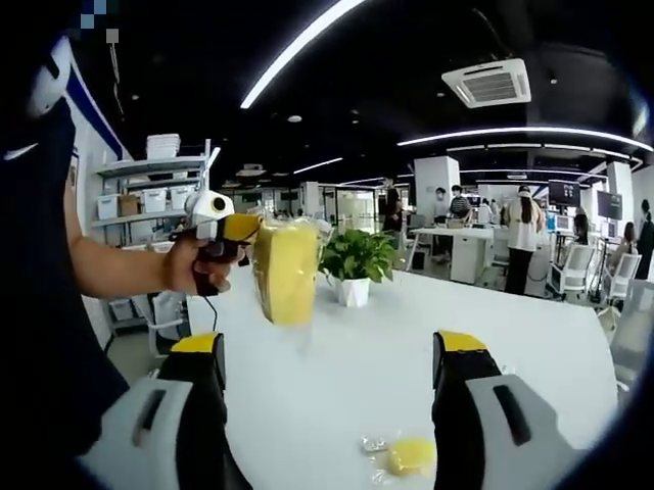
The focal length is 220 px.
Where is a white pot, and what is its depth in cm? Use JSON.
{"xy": [351, 290], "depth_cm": 84.6}
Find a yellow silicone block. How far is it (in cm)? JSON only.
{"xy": [284, 260], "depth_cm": 15.8}
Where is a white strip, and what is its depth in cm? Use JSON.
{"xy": [262, 82], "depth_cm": 191.4}
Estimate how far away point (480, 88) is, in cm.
138.4
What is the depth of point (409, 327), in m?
0.668
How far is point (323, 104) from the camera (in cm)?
283.3
